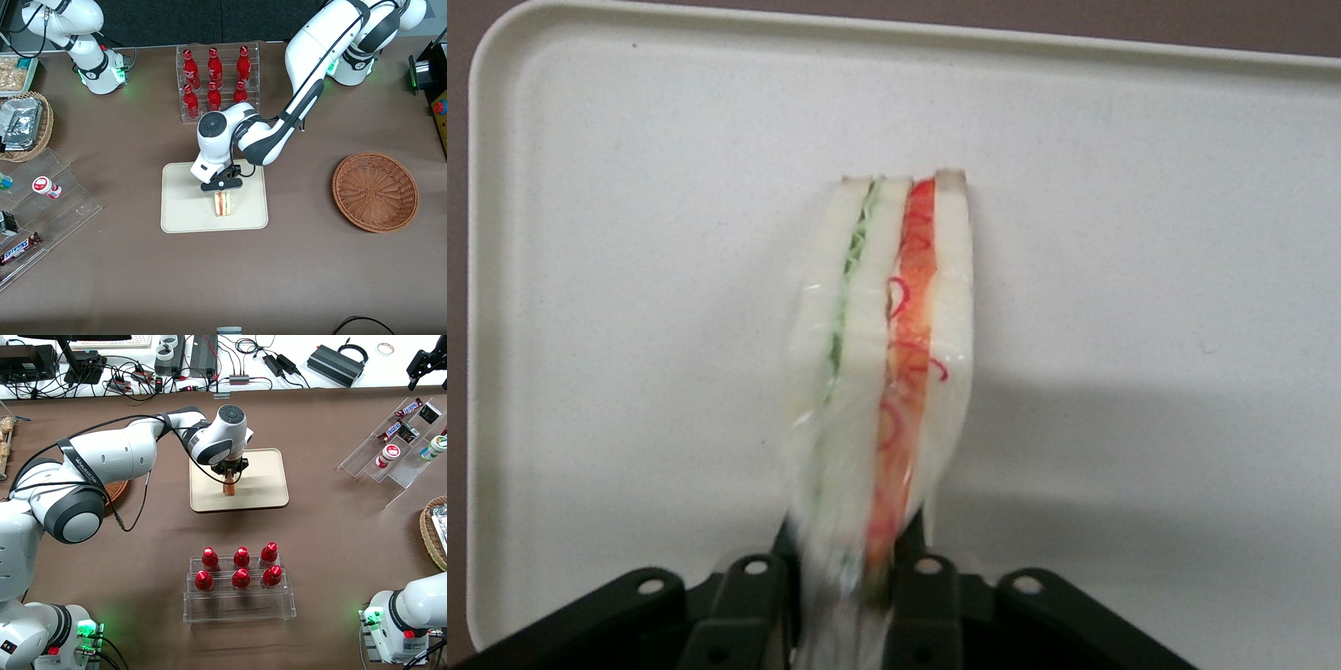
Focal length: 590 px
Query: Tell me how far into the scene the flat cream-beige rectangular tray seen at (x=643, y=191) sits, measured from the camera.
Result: approx. 224 mm
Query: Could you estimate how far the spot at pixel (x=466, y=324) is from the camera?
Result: approx. 233 mm
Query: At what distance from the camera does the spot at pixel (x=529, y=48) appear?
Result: approx. 218 mm
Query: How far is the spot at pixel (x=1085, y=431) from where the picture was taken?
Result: approx. 230 mm
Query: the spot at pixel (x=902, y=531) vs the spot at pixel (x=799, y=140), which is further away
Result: the spot at pixel (x=799, y=140)
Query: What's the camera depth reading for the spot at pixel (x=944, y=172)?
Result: approx. 218 mm
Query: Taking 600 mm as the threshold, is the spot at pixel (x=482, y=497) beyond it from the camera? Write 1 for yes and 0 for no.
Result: 0
